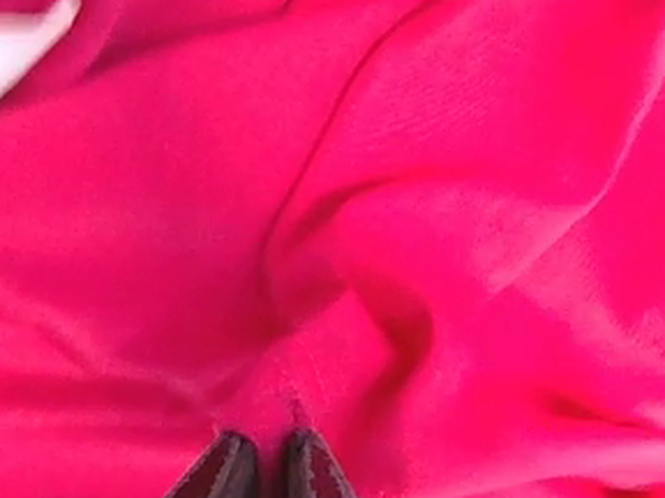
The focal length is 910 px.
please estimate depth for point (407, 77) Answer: 161 mm.
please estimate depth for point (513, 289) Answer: 188 mm.
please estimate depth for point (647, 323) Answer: 193 mm.
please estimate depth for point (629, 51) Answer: 159 mm.
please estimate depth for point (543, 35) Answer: 159 mm.
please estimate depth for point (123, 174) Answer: 151 mm.
